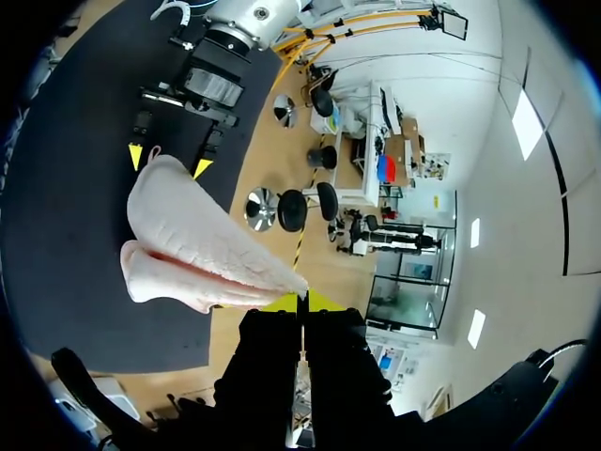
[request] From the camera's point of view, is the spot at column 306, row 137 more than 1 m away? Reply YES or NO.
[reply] YES
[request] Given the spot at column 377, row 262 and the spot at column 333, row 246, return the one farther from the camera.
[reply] It's the spot at column 377, row 262.
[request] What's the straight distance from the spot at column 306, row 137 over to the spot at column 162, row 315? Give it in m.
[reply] 2.09 m
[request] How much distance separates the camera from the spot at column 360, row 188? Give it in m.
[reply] The spot at column 360, row 188 sits about 3.43 m away.
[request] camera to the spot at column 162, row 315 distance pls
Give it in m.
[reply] Depth: 0.36 m.
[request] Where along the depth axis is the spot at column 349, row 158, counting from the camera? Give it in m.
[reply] About 3.03 m from the camera.
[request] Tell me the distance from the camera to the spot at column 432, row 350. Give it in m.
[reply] It's 2.54 m away.
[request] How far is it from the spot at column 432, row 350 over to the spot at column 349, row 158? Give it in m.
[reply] Somewhere around 3.86 m.
